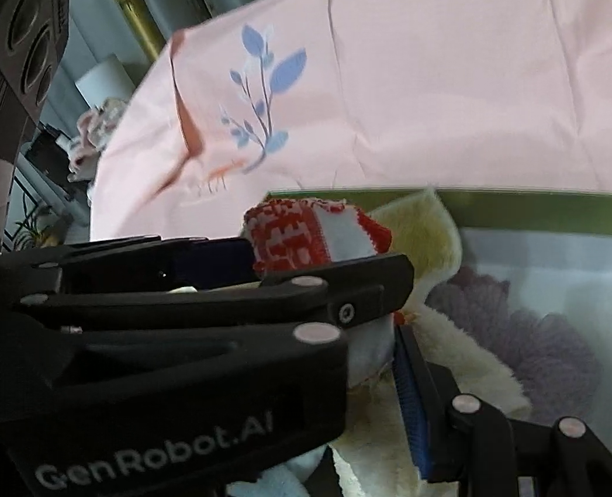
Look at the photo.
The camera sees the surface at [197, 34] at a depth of 49 cm.
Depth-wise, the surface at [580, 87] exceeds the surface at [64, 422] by 22 cm.
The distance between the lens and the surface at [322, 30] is 36 cm.
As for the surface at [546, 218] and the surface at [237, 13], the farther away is the surface at [237, 13].
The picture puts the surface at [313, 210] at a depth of 12 cm.
